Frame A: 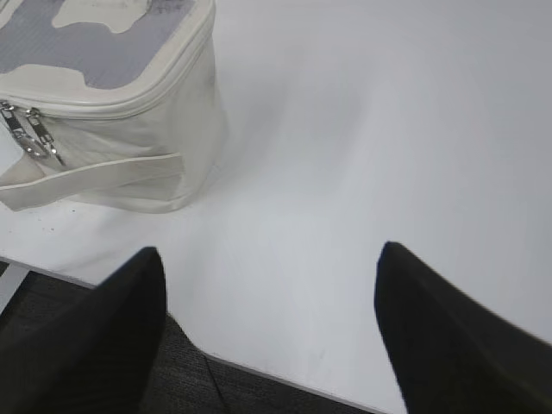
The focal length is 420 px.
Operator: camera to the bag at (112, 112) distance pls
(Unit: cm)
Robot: approx. 28.1 centimeters
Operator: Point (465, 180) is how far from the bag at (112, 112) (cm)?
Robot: approx. 32.1 centimeters
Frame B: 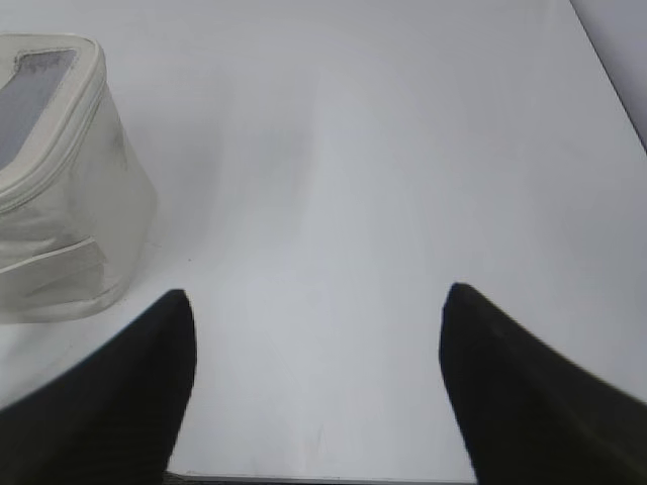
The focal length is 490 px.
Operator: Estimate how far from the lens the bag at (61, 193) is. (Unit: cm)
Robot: approx. 27.4 centimeters
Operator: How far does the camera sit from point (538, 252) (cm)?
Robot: approx. 40.4 centimeters
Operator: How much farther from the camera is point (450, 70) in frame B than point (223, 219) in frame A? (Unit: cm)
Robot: 14.5 centimeters
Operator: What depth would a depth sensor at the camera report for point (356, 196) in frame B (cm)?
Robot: approx. 43.6 centimeters
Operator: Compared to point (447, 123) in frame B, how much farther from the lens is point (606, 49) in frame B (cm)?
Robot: approx. 8.2 centimeters
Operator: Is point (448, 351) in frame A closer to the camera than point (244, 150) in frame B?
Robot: yes
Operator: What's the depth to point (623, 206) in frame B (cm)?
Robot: approx. 43.3 centimeters
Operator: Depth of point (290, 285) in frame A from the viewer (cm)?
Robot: approx. 35.5 centimeters
